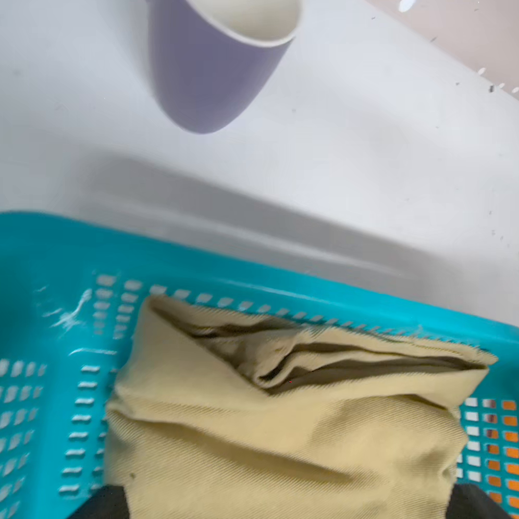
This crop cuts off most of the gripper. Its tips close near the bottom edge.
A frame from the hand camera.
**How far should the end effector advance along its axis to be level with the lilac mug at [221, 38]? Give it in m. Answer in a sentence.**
Depth-wise, along the approach, the lilac mug at [221, 38] lies in front of the fingers by 0.157 m.

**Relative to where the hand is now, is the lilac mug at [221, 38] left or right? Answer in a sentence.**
Aligning the TCP with the lilac mug at [221, 38] requires a shift to the left.

